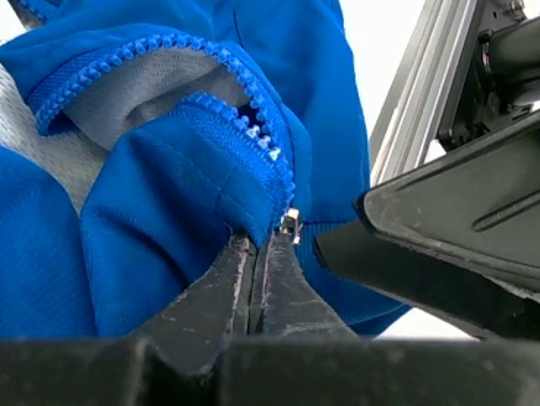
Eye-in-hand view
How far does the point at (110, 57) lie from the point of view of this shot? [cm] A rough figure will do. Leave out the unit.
15
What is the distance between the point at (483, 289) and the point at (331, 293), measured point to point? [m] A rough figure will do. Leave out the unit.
0.06
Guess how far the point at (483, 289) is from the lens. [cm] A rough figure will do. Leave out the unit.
22
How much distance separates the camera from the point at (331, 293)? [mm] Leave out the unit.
244
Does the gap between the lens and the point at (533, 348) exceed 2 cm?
yes
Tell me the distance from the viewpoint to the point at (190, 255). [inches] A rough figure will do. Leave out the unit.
6
